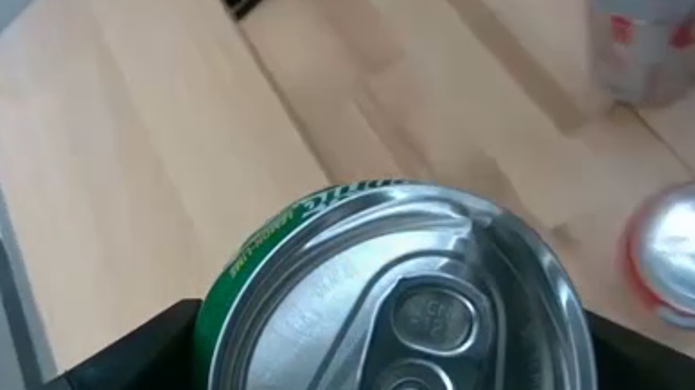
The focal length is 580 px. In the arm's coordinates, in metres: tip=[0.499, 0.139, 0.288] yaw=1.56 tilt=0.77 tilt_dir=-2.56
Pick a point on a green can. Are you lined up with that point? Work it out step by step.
Green can: at (397, 356)
Where the gripper would land, going straight down: (382, 327)
Gap right in the image ~ 0.015 m
Gap up in the image ~ -0.006 m
Image right, in the arm's axes = (cos(yaw), sin(yaw)) = (cos(1.56), sin(1.56)) = (0.011, 1.000)
Image up, in the arm's axes = (-sin(yaw), cos(yaw)) = (-1.000, 0.011)
Move = gap right * image right + gap up * image up = 0.015 * (0.011, 1.000) + (-0.006) * (-1.000, 0.011) = (0.006, 0.015) m
Goal = tip + move = (0.499, 0.139) + (0.006, 0.015) = (0.505, 0.154) m
Length of the move = sqrt(0.006**2 + 0.015**2) = 0.016 m
Lined up (within 0.02 m)? 0.016 < 0.02, so yes
